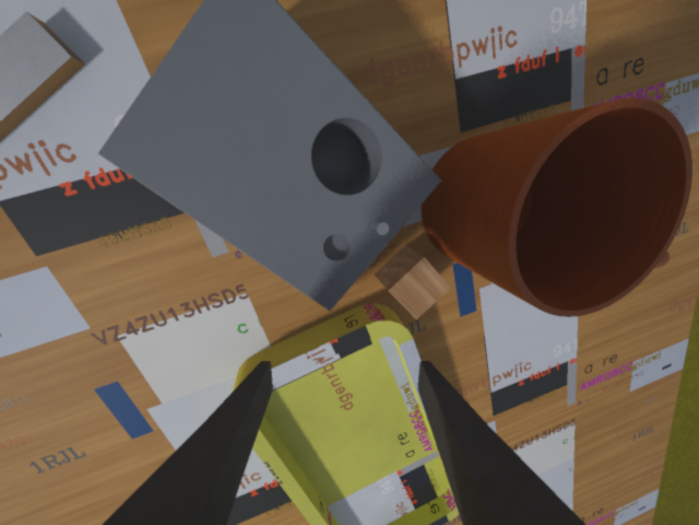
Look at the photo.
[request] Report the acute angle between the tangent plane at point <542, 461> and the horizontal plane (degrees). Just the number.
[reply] 0
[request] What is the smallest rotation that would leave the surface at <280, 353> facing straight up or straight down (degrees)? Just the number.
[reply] 90
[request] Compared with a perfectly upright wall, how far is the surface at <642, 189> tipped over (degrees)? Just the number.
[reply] 1
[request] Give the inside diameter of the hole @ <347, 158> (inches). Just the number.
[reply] 1
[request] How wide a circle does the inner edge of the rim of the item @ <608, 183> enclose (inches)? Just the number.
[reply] 3
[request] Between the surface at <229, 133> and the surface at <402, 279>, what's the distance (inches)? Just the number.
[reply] 4
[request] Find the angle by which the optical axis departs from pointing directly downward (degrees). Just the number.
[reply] 21
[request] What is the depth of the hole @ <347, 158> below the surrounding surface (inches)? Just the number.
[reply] 1
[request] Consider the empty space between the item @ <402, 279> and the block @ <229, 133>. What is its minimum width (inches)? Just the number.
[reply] 1
